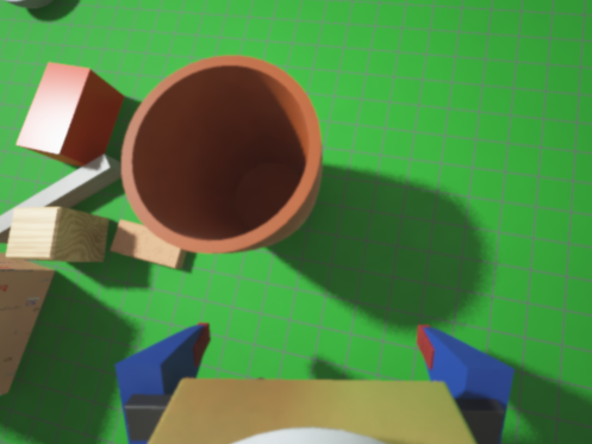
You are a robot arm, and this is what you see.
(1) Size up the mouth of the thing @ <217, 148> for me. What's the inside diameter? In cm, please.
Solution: 7.8
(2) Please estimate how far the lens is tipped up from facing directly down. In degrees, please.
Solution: 14
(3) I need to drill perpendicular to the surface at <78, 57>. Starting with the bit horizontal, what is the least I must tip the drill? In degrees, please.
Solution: 90
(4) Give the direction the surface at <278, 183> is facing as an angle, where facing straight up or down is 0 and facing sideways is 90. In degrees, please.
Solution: 0
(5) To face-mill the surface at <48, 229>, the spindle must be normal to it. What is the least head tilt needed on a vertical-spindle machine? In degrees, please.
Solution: 2
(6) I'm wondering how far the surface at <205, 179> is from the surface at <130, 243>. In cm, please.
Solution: 7.7
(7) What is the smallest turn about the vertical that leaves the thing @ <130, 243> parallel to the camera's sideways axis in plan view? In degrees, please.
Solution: 14
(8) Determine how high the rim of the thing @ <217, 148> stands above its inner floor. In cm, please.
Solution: 8.7
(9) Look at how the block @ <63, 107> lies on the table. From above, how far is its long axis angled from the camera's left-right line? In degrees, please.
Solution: 76
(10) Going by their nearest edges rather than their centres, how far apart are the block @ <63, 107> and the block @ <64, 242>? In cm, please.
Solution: 3.7
